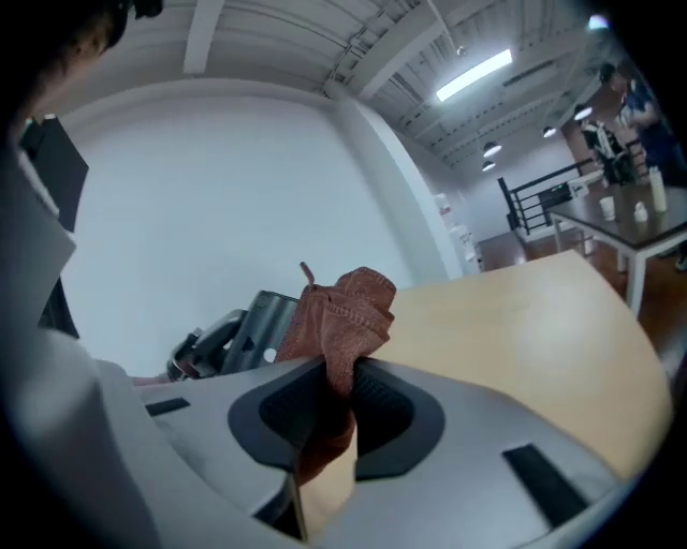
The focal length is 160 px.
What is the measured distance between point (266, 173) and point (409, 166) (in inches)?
51.29

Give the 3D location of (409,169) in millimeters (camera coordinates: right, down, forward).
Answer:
(616, -960, 1299)

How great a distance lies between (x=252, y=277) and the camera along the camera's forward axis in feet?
2.00

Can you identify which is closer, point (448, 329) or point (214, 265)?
point (448, 329)

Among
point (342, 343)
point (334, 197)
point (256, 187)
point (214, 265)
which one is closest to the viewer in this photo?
point (342, 343)

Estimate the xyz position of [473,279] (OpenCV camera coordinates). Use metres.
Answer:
(0.580, 0.029, 0.606)

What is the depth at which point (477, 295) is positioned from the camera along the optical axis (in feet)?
1.62

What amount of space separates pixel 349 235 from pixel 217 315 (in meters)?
0.80

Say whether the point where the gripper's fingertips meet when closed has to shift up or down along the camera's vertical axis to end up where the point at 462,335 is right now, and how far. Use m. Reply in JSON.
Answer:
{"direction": "down", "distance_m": 0.120}

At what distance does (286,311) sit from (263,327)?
0.03 m

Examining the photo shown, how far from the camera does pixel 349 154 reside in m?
1.23

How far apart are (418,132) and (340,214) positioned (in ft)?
10.32

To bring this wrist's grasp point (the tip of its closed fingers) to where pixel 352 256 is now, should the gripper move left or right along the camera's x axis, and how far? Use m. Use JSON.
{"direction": "right", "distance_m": 0.062}

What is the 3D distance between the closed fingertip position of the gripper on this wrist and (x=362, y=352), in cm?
2.3

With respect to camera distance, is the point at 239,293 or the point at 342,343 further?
the point at 239,293

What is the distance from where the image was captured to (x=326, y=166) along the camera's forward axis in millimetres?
1026

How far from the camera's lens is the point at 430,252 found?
124.5 cm

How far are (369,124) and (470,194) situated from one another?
5.28m

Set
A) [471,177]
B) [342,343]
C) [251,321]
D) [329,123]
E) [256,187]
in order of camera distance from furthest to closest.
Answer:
1. [471,177]
2. [329,123]
3. [256,187]
4. [251,321]
5. [342,343]

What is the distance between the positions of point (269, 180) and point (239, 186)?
0.16m

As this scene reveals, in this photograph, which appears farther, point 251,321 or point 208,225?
point 208,225

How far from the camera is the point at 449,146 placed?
10.713 feet

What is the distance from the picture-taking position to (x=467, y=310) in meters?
0.45

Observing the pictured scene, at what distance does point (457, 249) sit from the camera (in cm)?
162.3

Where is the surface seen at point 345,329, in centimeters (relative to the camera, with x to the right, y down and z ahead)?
(0.1, 3.5, 9.5)

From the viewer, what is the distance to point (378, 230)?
1184 mm

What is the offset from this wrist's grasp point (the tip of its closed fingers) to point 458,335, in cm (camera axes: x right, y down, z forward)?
(32.9, 12.1, 27.3)
